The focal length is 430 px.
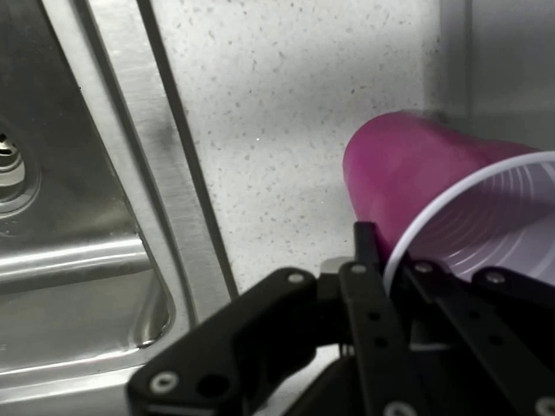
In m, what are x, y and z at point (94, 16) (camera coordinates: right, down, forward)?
(-0.089, -0.093, 0.214)

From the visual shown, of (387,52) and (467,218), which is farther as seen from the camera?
(387,52)

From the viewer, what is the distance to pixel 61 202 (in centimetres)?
39.9

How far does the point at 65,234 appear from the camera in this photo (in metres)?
0.41

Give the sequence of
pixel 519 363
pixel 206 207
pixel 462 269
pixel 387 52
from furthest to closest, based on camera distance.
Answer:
1. pixel 206 207
2. pixel 387 52
3. pixel 462 269
4. pixel 519 363

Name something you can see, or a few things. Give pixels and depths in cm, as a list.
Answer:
- purple cup [412, 167]: 15.7 cm

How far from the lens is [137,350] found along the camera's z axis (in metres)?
0.35

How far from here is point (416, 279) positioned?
12.3cm

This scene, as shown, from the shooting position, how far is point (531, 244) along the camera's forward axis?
184 millimetres

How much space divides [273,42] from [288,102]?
3.3 centimetres

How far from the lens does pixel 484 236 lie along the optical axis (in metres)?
0.20

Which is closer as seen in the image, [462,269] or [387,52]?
[462,269]

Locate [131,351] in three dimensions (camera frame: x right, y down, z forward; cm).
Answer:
(-11.6, 11.4, 34.8)

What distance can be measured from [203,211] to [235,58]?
3.82 inches

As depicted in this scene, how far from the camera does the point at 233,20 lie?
8.67 inches

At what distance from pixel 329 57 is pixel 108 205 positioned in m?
0.25

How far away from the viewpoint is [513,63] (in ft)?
0.77

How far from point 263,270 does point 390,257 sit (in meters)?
0.18
